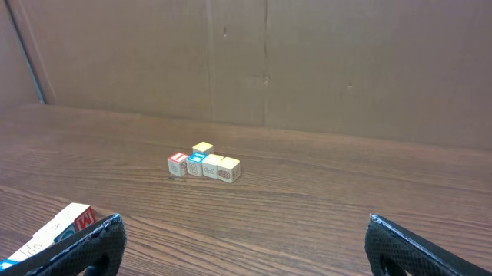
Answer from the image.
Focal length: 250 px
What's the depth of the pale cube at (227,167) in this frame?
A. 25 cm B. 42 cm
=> B.
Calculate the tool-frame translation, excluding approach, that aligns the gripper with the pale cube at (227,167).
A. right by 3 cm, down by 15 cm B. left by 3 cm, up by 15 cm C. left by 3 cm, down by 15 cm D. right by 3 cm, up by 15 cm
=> C.
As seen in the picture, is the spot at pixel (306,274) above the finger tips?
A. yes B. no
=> B.
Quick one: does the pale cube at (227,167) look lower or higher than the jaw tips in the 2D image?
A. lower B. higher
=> B.
